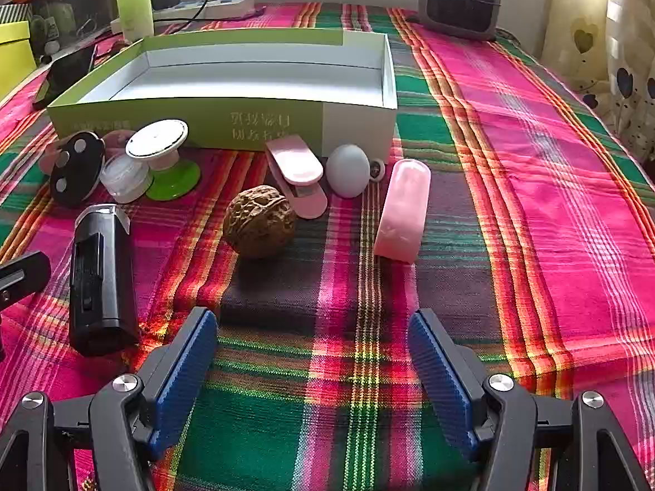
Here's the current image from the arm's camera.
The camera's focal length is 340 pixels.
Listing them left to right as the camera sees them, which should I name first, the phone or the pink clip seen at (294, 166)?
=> the phone
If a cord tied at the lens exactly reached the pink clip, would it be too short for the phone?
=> yes
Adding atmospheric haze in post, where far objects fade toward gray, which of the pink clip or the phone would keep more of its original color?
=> the pink clip
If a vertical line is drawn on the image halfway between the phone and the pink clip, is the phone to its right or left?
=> left
